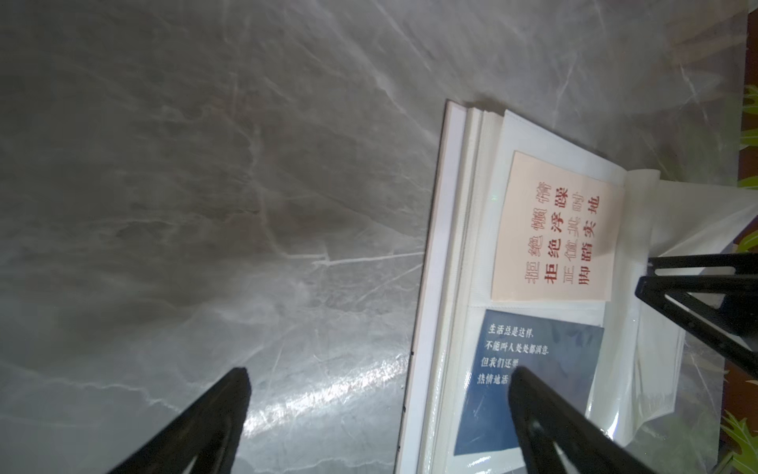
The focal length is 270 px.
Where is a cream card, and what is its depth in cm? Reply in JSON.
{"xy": [561, 208], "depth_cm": 20.7}
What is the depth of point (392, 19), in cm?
14.8
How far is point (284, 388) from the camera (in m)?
0.137
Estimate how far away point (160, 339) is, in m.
0.114
